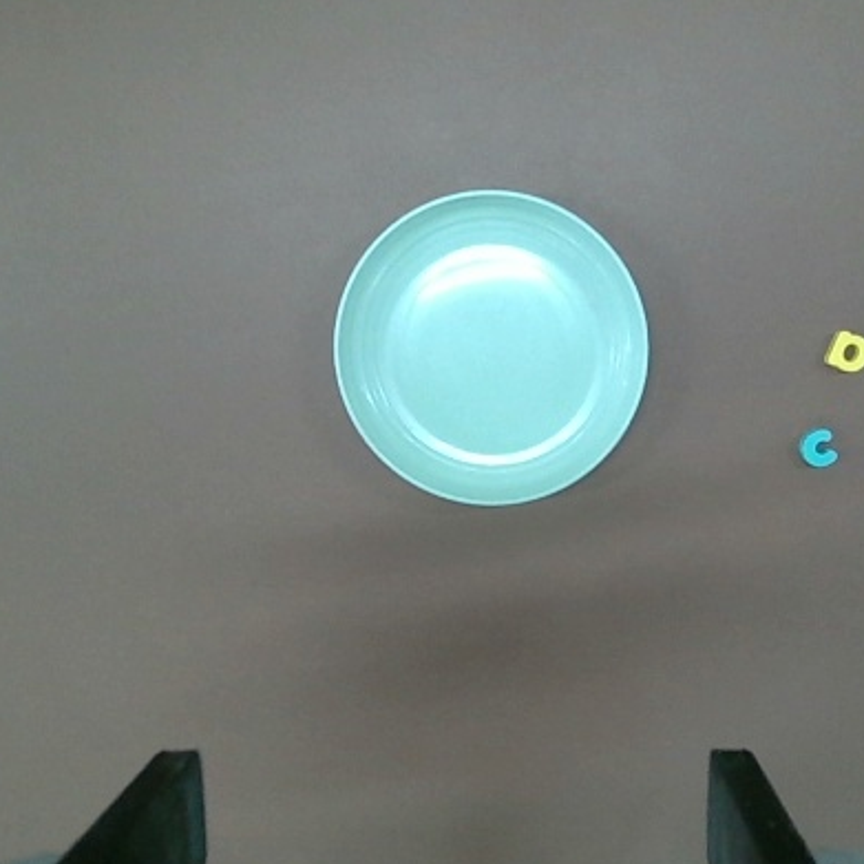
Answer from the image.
The green plate has a width of 7.8 inches.
The green plate lies at roughly 21.9 inches from the camera.
